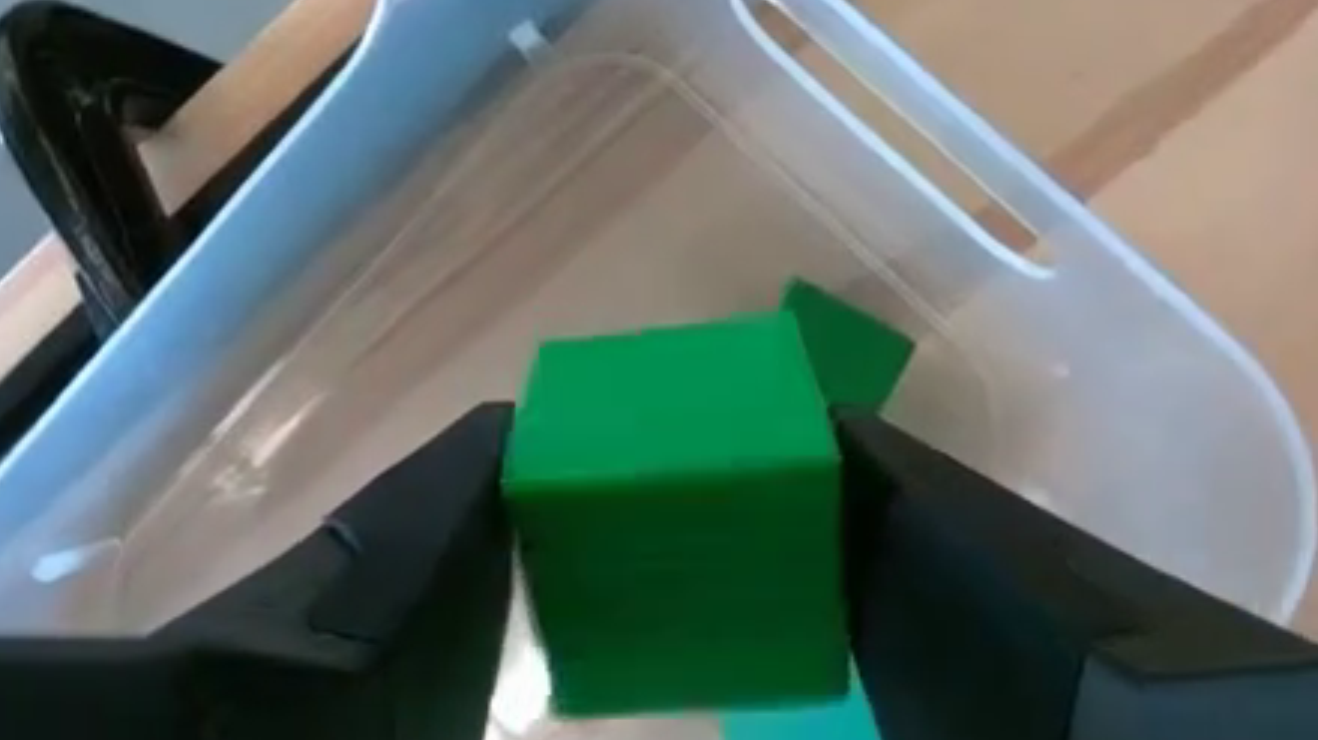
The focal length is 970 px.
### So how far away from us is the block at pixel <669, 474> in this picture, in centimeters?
about 8.7 cm

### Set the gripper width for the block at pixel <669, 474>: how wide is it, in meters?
about 0.029 m

